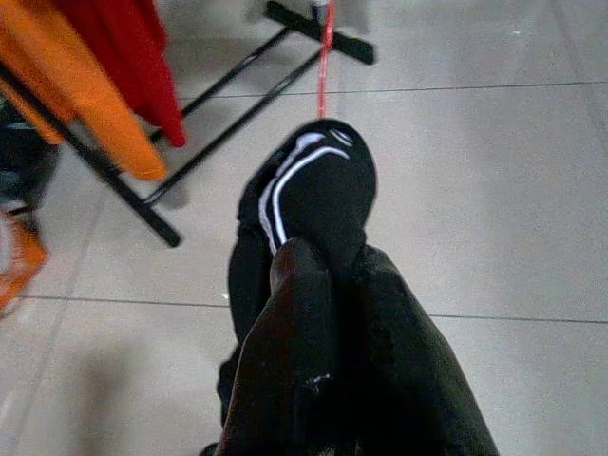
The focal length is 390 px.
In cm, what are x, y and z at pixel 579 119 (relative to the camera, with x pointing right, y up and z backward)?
(61.8, 23.7, -86.6)

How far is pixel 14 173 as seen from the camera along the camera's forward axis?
91.3cm

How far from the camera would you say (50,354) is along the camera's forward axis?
703 millimetres

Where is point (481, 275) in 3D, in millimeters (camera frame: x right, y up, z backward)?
(318, -94, -696)

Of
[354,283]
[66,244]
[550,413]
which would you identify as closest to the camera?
[354,283]

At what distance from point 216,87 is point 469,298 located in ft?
2.477

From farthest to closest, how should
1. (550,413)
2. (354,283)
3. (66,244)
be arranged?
(66,244) > (550,413) > (354,283)

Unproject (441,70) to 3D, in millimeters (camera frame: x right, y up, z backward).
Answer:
(342, 385, -965)

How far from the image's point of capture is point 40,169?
90.3 centimetres

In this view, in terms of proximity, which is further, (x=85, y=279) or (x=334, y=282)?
(x=85, y=279)

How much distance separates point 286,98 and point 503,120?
0.503 meters

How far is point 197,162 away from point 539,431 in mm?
784

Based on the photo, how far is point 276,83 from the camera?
3.171ft

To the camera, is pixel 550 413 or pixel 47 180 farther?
pixel 47 180

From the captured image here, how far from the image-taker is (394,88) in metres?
0.934

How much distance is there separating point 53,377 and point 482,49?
1.212 m

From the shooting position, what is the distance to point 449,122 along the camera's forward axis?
871mm

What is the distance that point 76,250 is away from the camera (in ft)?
2.590

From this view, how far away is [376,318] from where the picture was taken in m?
0.063

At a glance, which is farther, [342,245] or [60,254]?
[60,254]

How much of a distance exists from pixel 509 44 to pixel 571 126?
308 millimetres

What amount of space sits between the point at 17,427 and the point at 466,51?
1.258 metres

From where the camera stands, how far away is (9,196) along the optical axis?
2.865 feet
